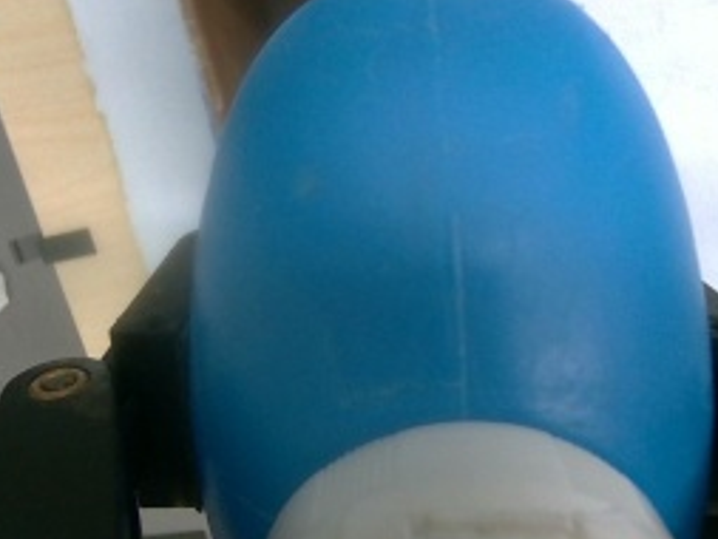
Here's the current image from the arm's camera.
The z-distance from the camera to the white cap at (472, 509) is 0.049 m.
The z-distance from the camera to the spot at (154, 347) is 0.075 m.
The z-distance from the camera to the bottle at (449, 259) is 0.061 m.
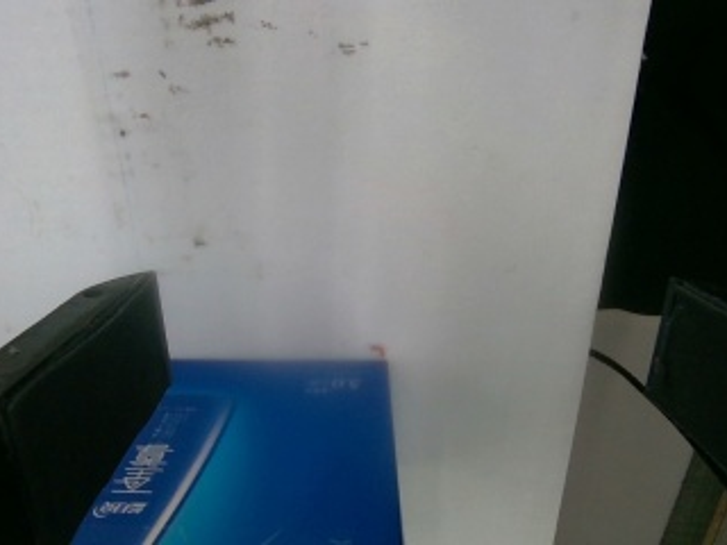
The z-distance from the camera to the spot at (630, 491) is 1.266 m.
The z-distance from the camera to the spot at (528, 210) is 0.302 m.
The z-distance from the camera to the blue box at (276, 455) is 0.254 m.
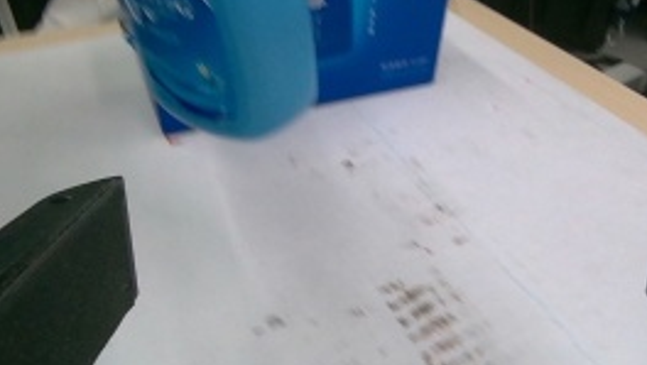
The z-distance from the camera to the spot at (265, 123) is 0.184 m.
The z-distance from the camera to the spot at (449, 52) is 0.542 m.
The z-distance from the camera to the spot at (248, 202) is 0.359 m.
